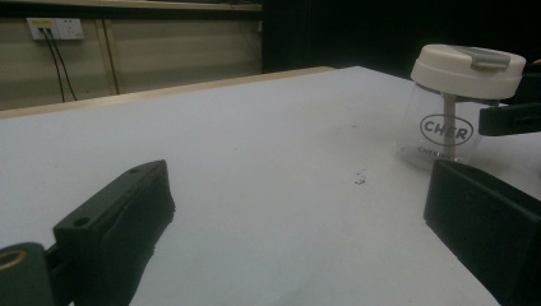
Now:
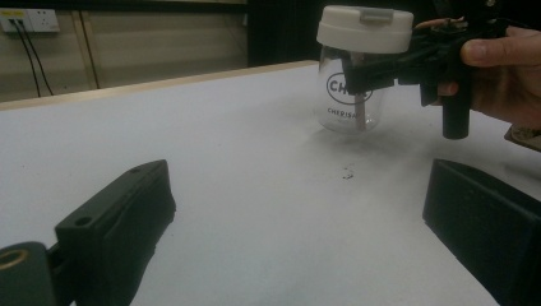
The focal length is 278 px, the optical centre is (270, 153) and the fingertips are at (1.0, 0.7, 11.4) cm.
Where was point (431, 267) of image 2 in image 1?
[440, 270]
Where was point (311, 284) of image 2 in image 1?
[320, 284]
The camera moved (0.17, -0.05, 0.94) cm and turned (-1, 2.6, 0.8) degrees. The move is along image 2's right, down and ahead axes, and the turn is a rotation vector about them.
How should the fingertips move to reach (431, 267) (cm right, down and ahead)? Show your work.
In image 1: (440, 270)
Lens distortion: small
Corrected for the turn = (440, 270) rotated by (1, -2.6, -0.8) degrees = (424, 259)
Shift in y = 259 - 267 = -8 px, too small to triangulate
Estimated depth ≈ 17.5 cm
Right of the camera ≈ 10.3 cm
Down from the camera ≈ 7.3 cm
From the fingertips = (right, down, depth) - fingertips = (10.3, 7.3, 17.5) - (1.0, 0.7, 11.4) = (9.3, 6.6, 6.1) cm
Between the fingers? no
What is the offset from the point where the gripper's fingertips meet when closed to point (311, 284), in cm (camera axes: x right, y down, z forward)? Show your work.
In image 1: (320, 284)
Lens distortion: small
Corrected for the turn = (320, 284) rotated by (1, -2.6, -0.8) degrees = (308, 277)
Shift in y = 277 - 284 = -7 px, too small to triangulate
Estimated depth ≈ 15.8 cm
Right of the camera = (x - centre x) · depth / focal length = (311 - 270) · 15.8 / 278 = 2.3 cm
Down from the camera = (y - centre y) · depth / focal length = (284 - 153) · 15.8 / 278 = 7.4 cm
From the fingertips = (right, down, depth) - fingertips = (2.3, 7.4, 15.8) - (1.0, 0.7, 11.4) = (1.3, 6.7, 4.4) cm
Between the fingers? no
